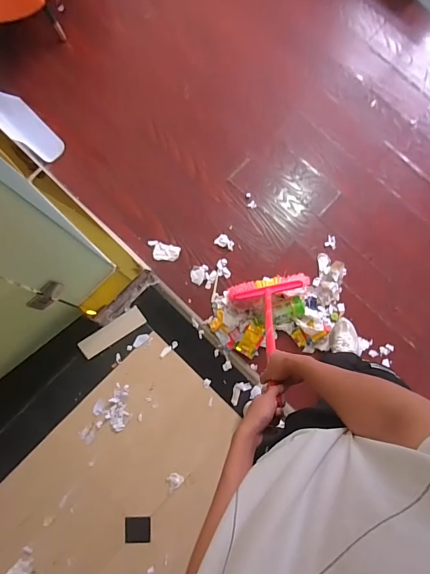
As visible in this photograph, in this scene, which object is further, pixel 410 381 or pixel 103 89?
pixel 103 89

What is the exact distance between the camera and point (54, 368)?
4.643 ft

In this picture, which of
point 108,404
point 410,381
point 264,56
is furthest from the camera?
point 264,56

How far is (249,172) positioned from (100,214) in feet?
1.988

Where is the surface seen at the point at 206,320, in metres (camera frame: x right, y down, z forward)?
(-0.028, 0.141, 1.401)

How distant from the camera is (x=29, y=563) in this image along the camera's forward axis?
1253mm

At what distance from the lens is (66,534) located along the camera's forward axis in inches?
50.14

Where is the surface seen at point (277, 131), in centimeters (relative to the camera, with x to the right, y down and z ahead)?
(25.5, -58.5, 148.5)

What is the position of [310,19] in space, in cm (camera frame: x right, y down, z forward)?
(39.1, -103.6, 156.6)

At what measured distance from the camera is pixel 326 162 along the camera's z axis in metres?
1.463

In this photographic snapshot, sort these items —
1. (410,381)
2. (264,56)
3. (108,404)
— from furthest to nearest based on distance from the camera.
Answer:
(264,56)
(108,404)
(410,381)

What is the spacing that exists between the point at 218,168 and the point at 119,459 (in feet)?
3.875

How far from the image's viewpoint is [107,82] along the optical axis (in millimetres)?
1625

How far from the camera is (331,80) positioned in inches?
58.69

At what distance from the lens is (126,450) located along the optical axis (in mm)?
1330

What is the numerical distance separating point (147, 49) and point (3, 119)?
62.6cm

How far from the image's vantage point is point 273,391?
57.9 cm

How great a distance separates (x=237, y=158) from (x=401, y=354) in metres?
0.982

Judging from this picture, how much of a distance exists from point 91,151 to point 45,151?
0.561 feet

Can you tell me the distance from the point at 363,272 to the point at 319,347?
1.123 feet

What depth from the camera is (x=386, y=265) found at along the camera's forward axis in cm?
136.8

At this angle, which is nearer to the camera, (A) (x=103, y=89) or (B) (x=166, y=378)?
(B) (x=166, y=378)
